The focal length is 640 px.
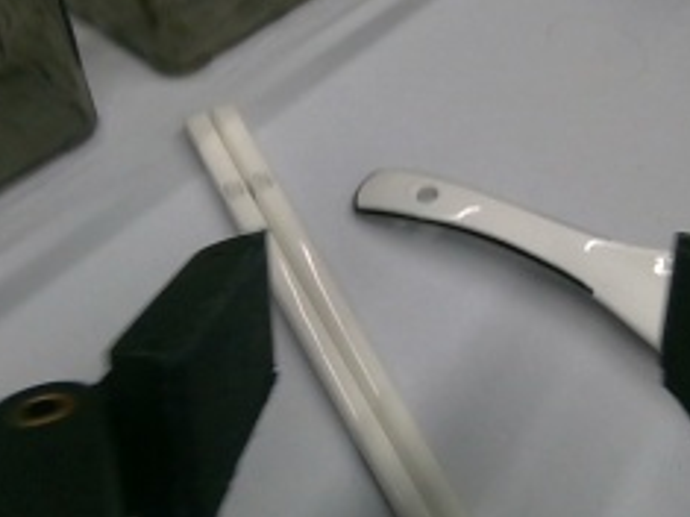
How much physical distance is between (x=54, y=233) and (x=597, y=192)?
154 millimetres

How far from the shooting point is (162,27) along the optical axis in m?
0.191

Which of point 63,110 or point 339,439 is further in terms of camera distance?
point 63,110

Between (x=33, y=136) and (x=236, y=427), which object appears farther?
(x=33, y=136)

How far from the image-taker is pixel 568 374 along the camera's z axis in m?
0.156

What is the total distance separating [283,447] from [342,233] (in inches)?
2.35

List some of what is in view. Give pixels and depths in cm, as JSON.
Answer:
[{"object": "chopsticks", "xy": [306, 309], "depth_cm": 16.2}, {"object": "spoon", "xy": [527, 236], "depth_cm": 16.5}]

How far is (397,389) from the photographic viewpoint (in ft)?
0.498

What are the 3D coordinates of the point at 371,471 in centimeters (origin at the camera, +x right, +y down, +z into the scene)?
(0.6, 4.6, 14.1)

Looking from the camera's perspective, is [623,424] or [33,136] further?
[33,136]

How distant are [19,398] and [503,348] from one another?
0.116 m

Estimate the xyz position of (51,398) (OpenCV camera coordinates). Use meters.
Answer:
(-0.030, 0.014, 0.070)

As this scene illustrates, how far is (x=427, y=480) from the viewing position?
140 millimetres

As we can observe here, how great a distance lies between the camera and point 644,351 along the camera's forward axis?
161 millimetres

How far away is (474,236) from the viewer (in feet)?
0.585

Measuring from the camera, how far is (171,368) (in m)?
0.068

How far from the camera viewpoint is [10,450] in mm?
63

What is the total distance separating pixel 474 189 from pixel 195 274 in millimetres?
119
